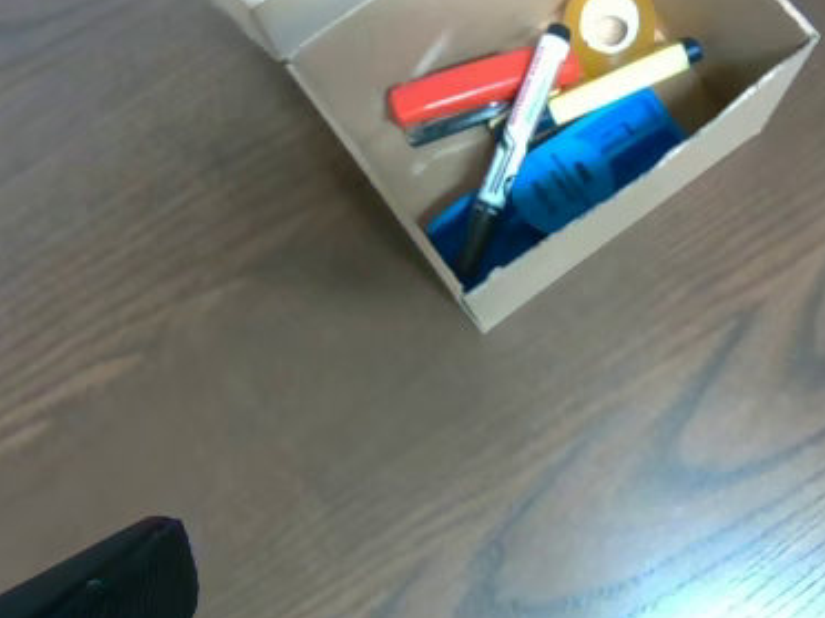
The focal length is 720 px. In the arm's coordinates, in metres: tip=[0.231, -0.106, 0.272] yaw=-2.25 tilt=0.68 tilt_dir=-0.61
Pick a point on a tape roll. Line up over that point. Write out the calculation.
Tape roll: pixel (613, 18)
Spot straight below the gripper: (546, 492)
Offset right in the image ~ 0.038 m
Offset up in the image ~ 0.258 m
Image right, in the arm's axes = (cos(yaw), sin(yaw)) = (cos(-2.25), sin(-2.25)) = (-0.628, -0.778)
Image up, in the arm's axes = (-sin(yaw), cos(yaw)) = (0.778, -0.628)
Move = offset right * image right + offset up * image up = 0.038 * (-0.628, -0.778) + 0.258 * (0.778, -0.628) = (0.177, -0.192) m
New position = tip + move = (0.231, -0.106) + (0.177, -0.192) = (0.408, -0.298) m
Length of the move = sqrt(0.177**2 + (-0.192)**2) = 0.261 m
Lined up before the move (within 0.02 m)? 0.261 >= 0.02, so no
